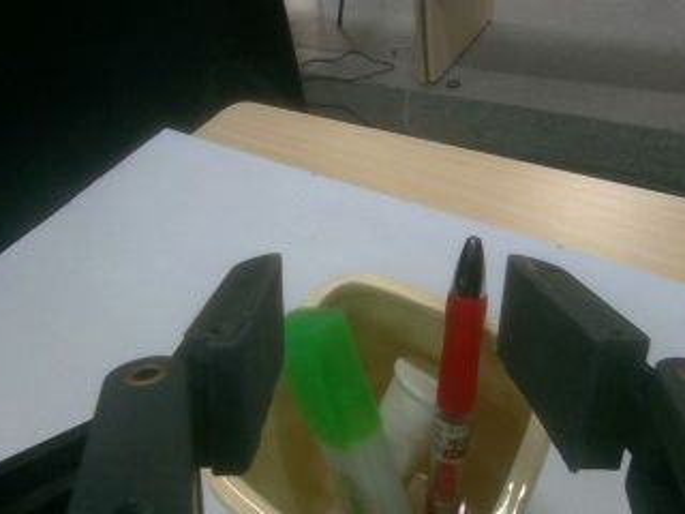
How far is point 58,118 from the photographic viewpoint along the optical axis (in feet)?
2.267

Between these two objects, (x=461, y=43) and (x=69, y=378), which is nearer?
(x=69, y=378)

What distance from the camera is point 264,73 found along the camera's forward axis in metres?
1.203

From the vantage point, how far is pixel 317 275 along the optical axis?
1.040 feet

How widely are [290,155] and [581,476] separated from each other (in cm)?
35.4

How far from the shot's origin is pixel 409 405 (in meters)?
0.159

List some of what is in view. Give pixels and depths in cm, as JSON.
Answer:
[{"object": "green marker", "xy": [332, 390], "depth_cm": 13.5}, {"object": "white tube", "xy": [412, 414], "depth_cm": 15.8}, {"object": "red pen", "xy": [459, 354], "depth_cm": 11.3}]

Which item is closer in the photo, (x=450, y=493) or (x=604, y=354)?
(x=604, y=354)

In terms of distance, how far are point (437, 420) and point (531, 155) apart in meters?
1.418

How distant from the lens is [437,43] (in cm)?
170.6

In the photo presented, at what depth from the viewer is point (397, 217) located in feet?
1.119

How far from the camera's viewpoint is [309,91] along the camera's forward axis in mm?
1892

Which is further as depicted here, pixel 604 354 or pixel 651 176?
pixel 651 176

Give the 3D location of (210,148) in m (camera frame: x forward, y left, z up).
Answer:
(0.450, 0.126, 0.104)

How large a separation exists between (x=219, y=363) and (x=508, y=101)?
5.668 feet

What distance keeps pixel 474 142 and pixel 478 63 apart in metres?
0.502

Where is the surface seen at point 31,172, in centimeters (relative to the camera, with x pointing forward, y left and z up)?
(66.1, 44.0, 12.0)

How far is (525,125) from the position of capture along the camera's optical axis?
1495 millimetres
